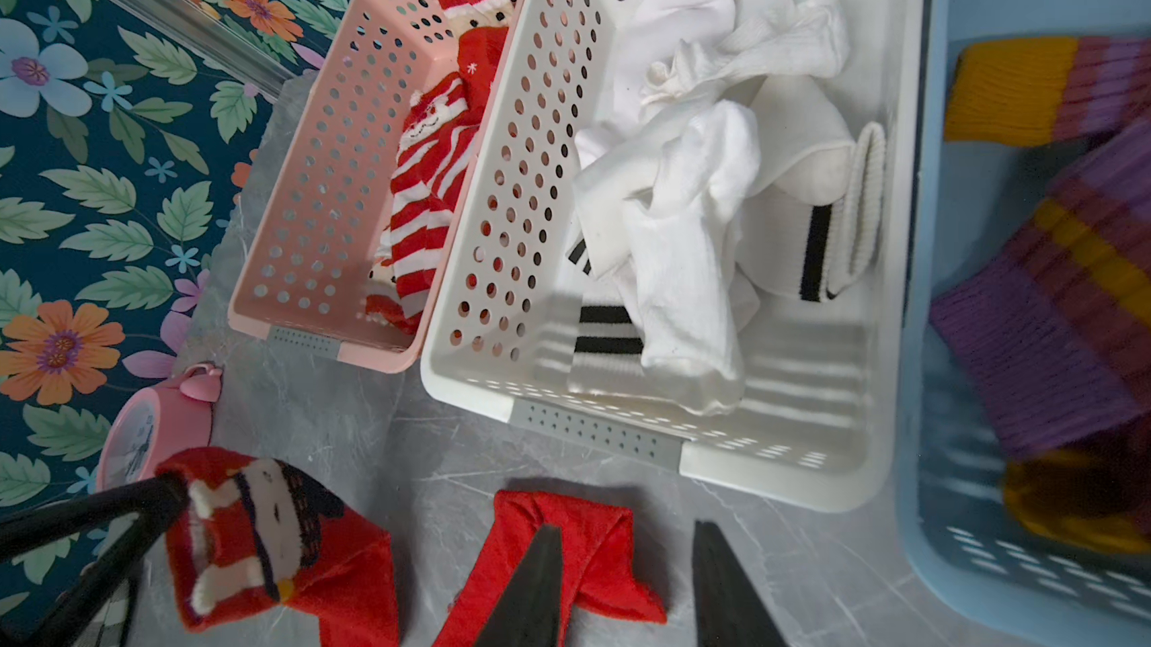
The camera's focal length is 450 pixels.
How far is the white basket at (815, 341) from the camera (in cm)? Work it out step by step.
True size ~ 20.7 cm
Opposite edges: (475, 175), (910, 206)
Size in the image = sqrt((910 - 475)**2 + (206 - 175)**2) = 436 px
Depth = focal length * true size / size in the image = 450 * 20.7 / 436 = 21.4 cm
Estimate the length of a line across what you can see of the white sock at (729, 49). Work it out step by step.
True size ~ 11.9 cm
Opposite edges: (653, 62), (845, 31)
Size in the image = sqrt((845 - 653)**2 + (62 - 31)**2) = 194 px
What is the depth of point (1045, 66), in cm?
19.6
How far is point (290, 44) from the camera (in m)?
0.570
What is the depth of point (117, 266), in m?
0.526
